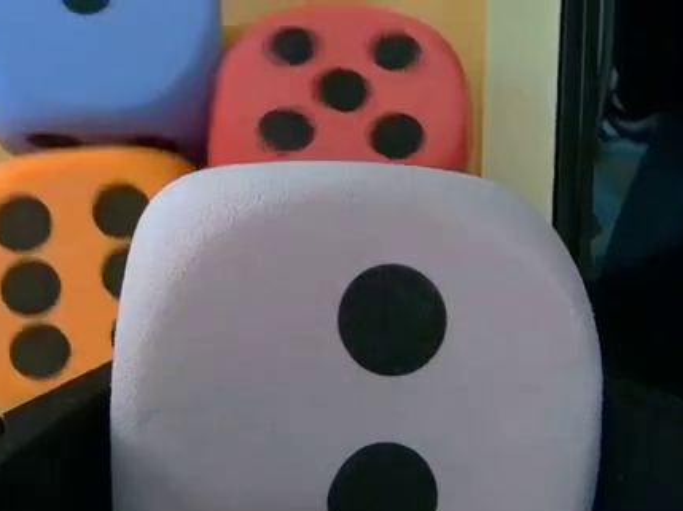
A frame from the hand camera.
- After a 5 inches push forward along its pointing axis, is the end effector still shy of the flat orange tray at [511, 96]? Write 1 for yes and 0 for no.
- 1
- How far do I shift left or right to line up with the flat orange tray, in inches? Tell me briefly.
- Probably 4.1 inches right.
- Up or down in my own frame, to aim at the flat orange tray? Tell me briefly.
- Should be up.
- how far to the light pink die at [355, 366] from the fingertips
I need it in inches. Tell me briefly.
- Approximately 1.1 inches.
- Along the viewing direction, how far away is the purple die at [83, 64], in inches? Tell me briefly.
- 6.4 inches or so.
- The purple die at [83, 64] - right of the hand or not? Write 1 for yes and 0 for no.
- 0
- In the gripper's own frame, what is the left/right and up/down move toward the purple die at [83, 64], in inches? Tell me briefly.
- You'd move 3.0 inches left and 2.7 inches up.
